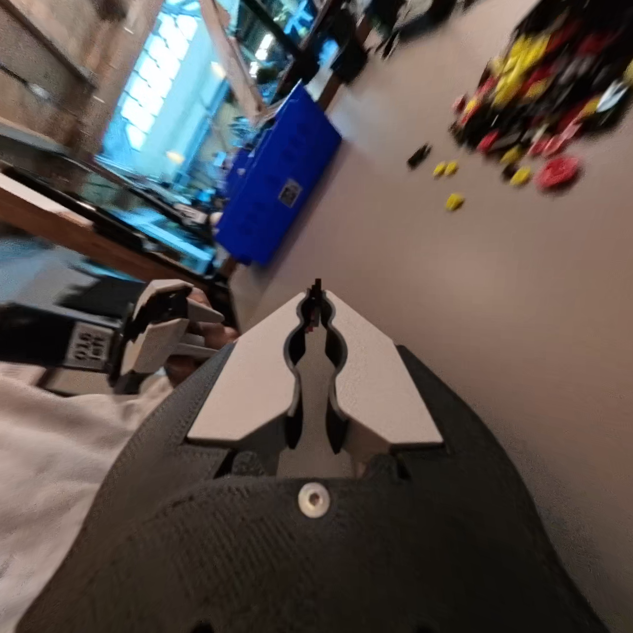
### Depth of the point at (325, 313) from the viewer?
about 0.122 m

### How far does the point at (450, 195) sit from the point at (325, 313)?
about 0.146 m

### how far the point at (605, 468) from the point at (581, 534)
about 0.022 m

### What distance separates the point at (605, 468) from the camera?
about 0.086 m

### How far into the scene is the point at (603, 245), counting from the camera?
about 0.110 m

### How distant is the point at (11, 104) from the point at (487, 342)?
about 6.037 m

